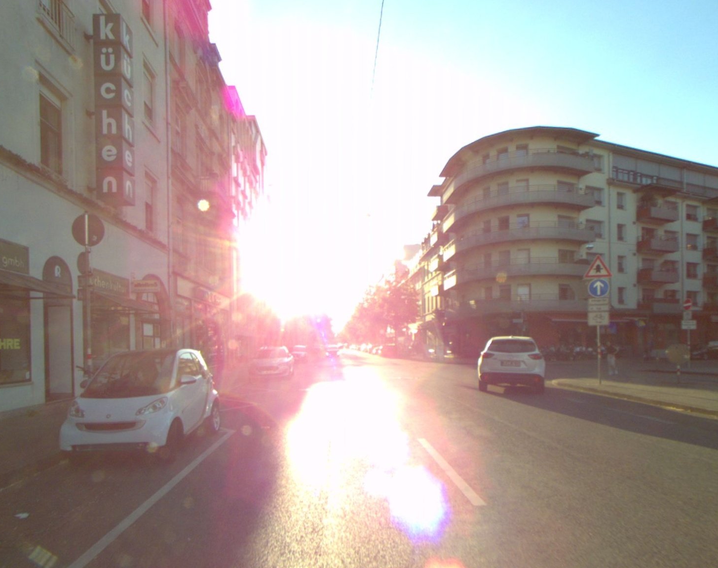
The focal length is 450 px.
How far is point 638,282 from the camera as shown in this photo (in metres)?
42.6

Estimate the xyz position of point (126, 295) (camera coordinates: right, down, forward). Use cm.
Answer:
(-727, 38, 1359)

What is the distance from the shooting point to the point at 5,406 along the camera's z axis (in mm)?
8082

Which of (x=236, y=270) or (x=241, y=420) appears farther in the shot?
(x=236, y=270)

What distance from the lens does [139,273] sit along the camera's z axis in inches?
579

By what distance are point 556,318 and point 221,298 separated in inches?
1000

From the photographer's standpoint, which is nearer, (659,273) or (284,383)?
(284,383)

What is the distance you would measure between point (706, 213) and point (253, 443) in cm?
5516

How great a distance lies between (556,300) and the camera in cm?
3602

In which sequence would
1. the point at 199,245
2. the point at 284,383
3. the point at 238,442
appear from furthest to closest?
1. the point at 199,245
2. the point at 284,383
3. the point at 238,442

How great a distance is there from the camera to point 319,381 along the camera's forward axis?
1809 cm

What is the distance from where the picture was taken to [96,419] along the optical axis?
541 centimetres

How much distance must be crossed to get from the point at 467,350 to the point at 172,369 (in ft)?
126

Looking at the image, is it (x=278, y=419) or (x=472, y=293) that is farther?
(x=472, y=293)

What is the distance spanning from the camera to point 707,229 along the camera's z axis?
47894mm

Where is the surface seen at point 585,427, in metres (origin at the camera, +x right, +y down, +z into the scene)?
(4.25, 2.74, 8.47)

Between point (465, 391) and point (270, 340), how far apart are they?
106 feet

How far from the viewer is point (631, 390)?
14.2 m

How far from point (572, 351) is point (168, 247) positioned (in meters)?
30.7

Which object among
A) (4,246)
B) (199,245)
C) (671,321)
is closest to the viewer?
(4,246)

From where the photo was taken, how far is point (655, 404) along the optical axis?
11286 millimetres

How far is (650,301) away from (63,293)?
4838 cm

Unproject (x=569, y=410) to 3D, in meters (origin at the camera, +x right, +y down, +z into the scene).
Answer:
(4.96, 3.04, 10.72)
